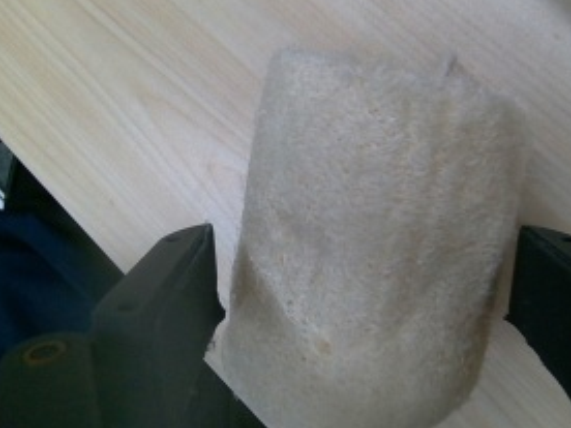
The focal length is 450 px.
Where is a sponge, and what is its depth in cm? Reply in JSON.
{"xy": [373, 278], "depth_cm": 7.6}
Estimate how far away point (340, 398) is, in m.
0.080
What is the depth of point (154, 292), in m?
0.073
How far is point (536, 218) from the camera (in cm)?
12.6
